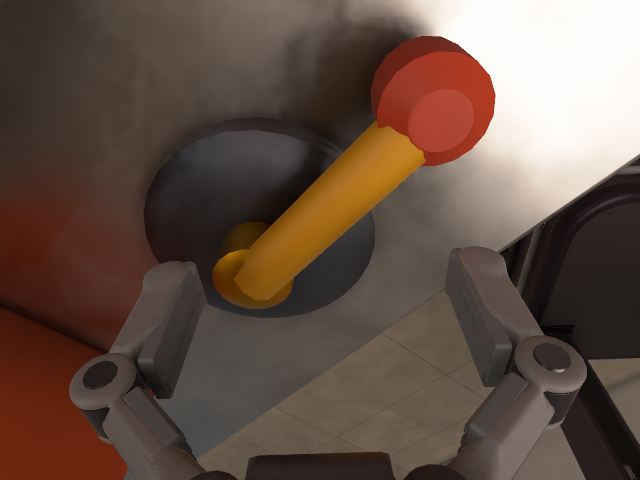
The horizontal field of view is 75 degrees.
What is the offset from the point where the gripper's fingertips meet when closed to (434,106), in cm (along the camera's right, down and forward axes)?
(2.7, -4.1, -2.0)

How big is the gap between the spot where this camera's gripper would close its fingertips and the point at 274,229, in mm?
22

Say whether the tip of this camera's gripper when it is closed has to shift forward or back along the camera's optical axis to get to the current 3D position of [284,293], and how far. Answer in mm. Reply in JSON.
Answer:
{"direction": "forward", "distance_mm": 26}

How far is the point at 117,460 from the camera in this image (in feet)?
0.628

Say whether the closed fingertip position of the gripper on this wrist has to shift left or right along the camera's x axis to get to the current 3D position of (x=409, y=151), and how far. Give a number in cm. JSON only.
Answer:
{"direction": "right", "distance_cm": 2.2}

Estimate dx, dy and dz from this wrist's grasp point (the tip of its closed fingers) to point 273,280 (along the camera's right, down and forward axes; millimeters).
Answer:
(-16, 4, 14)

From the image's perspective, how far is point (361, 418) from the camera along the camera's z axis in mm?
1840

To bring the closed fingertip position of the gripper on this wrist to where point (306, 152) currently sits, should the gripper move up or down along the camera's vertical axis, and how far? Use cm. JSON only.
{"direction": "up", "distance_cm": 3.9}

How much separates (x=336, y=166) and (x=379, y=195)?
0.015 meters

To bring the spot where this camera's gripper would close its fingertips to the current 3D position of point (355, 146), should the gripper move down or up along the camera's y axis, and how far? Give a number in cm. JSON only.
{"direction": "up", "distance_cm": 3.5}

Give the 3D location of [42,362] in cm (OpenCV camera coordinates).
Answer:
(-13.1, 5.8, 19.5)

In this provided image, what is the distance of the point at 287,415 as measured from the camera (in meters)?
1.828

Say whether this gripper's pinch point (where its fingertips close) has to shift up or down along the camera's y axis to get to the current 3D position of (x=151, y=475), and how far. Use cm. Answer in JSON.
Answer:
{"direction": "down", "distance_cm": 3.2}

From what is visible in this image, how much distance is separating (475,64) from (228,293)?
101 mm

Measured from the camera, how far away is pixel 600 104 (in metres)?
0.143

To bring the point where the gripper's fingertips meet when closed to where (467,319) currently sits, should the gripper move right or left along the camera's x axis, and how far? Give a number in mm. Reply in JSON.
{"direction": "right", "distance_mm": 36}

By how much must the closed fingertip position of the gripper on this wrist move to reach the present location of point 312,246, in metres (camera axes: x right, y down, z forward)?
(-0.003, -0.008, 0.006)

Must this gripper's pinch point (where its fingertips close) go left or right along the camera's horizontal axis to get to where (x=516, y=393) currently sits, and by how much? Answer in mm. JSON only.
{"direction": "right", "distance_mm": 36}

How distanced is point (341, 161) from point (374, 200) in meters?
0.014

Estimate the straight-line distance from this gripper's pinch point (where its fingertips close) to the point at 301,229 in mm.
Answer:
14
